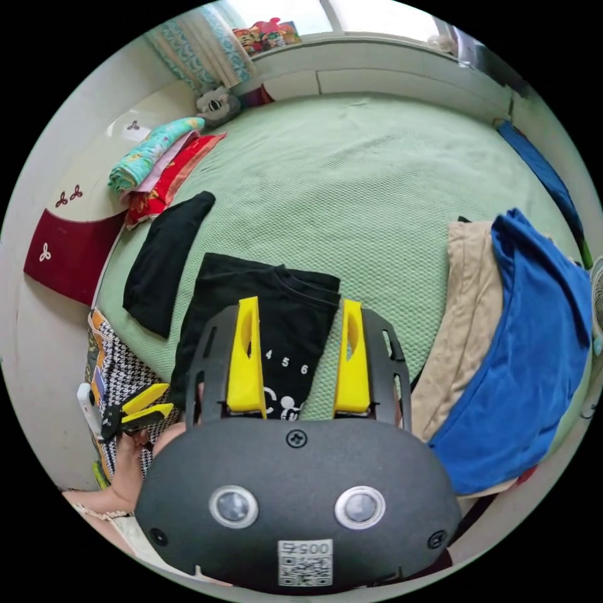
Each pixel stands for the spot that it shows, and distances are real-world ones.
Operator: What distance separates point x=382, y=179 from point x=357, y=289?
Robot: 10.7 inches
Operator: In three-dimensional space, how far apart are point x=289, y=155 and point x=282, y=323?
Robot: 19.8 inches
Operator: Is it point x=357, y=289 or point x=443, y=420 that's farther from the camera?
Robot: point x=357, y=289
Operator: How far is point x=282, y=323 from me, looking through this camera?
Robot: 11.2 inches
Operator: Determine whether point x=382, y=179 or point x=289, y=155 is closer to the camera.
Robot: point x=382, y=179
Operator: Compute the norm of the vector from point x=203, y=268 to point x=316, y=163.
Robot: 15.4 inches
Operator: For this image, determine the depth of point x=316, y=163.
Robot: 14.8 inches
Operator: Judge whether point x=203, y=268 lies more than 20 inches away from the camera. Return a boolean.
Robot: false
